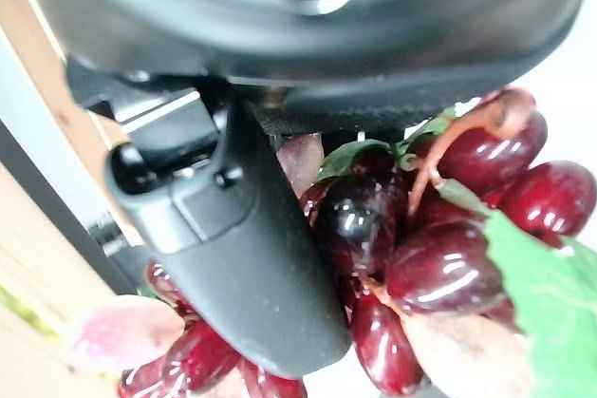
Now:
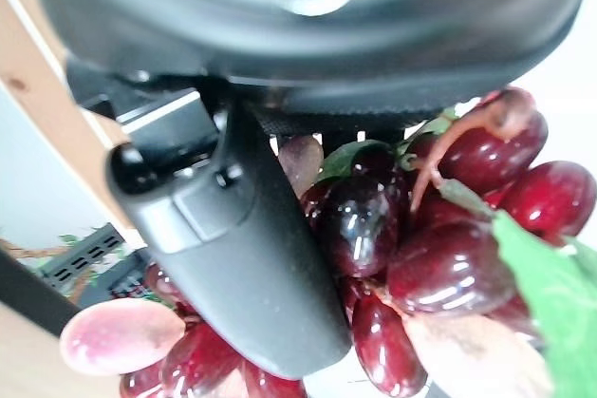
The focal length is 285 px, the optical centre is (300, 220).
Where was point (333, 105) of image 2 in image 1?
on the gripper
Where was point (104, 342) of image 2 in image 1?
moved
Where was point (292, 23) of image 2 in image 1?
on the gripper
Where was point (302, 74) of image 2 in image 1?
on the gripper
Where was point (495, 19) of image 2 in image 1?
on the gripper
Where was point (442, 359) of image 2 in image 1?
on the gripper
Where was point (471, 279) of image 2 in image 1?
moved
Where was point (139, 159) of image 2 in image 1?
on the gripper
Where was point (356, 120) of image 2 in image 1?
on the gripper
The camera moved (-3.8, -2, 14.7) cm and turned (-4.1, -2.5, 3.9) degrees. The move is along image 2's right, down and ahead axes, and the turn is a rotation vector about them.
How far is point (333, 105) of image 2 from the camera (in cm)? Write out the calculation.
Match in image 1: it moves with the camera, so can't triangulate
Depth by eye ≈ 6.0 cm
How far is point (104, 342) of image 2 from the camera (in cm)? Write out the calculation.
Match in image 1: it moved, so can't triangulate
Depth by eye ≈ 7.8 cm
